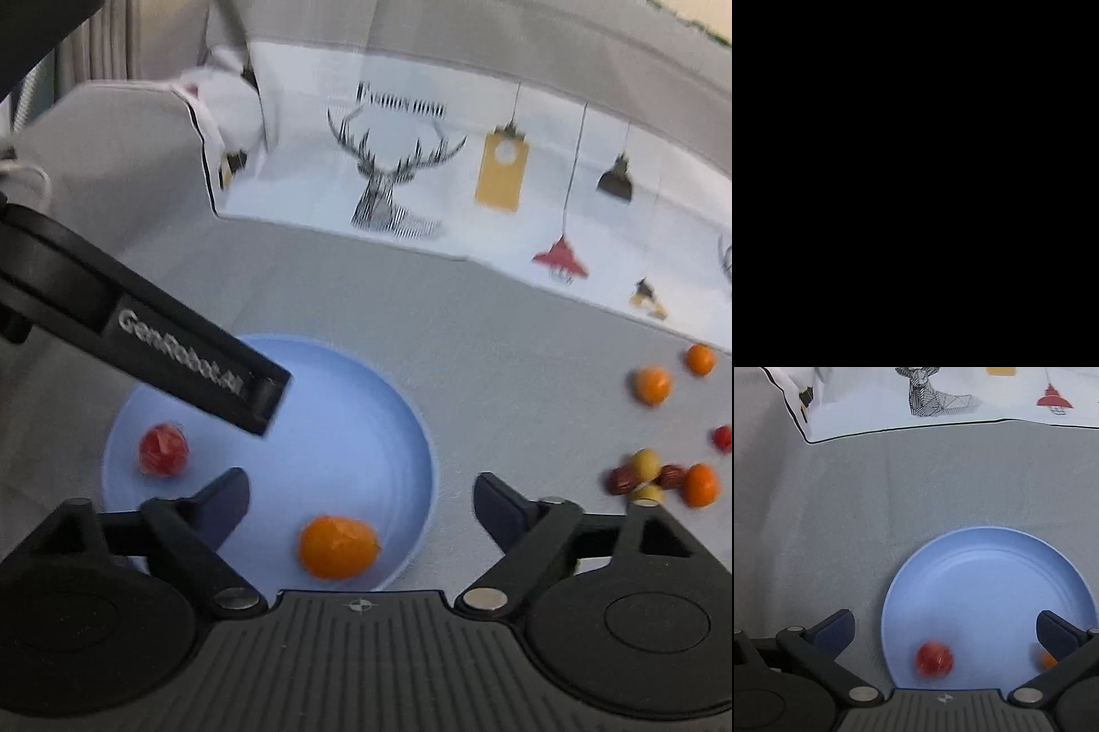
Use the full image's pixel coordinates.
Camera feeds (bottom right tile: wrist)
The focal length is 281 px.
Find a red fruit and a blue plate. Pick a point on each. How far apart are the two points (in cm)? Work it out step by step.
Red fruit: at (935, 660), depth ≈ 20.7 cm
Blue plate: at (993, 564), depth ≈ 27.5 cm
Gap across the image ≈ 9.0 cm
Depth gap = 27.5 - 20.7 = 6.8 cm
Distance = √(gap across the image² + depth gap²) = √(9.0² + 6.8²) = 11.3 cm
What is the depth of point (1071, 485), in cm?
35.6
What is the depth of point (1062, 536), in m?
0.310
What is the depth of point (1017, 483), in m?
0.349
